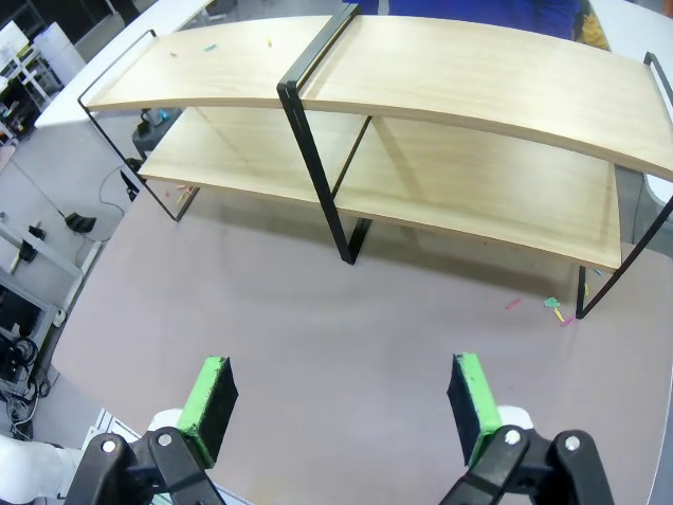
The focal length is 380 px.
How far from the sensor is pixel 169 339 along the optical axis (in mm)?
649

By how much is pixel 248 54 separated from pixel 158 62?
0.18 metres

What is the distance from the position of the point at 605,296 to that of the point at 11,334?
8.516ft

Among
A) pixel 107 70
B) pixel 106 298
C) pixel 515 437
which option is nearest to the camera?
pixel 515 437

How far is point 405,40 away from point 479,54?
0.09 m

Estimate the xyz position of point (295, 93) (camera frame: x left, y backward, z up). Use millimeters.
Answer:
(40, -353, 157)

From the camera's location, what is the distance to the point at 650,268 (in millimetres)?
519

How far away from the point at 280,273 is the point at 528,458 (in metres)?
0.60

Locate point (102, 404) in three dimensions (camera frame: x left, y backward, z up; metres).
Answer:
(0.459, -0.605, -0.295)

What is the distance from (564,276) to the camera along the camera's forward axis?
1.818ft

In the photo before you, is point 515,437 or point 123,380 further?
point 123,380

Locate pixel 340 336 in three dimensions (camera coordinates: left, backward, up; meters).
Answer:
(-0.006, -0.590, -0.131)

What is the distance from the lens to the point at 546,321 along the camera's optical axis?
52.7cm

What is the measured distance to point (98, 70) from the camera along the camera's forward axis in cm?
144.6

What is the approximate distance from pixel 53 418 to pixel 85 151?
2.20m

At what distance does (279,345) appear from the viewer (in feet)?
1.97

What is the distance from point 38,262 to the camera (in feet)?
7.12

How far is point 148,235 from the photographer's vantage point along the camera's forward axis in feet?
2.59

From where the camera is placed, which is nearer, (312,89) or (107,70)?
(312,89)

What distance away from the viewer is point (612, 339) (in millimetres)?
484

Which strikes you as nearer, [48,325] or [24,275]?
[48,325]

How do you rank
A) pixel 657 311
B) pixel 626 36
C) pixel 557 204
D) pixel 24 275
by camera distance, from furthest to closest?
pixel 24 275 → pixel 626 36 → pixel 657 311 → pixel 557 204

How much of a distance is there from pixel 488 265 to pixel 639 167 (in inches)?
13.93
